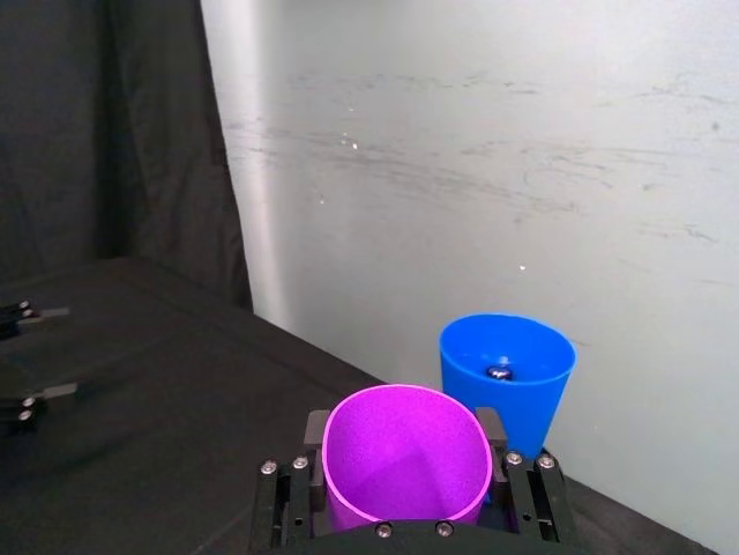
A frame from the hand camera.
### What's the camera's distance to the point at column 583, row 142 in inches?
21.8

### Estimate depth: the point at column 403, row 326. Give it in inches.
33.5

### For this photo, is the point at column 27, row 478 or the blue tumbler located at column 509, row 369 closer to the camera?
blue tumbler located at column 509, row 369

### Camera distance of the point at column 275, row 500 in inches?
5.1

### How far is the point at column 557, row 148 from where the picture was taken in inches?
22.6

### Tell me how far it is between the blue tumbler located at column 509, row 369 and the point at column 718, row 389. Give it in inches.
18.3

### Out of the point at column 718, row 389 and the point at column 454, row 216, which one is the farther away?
point at column 454, row 216

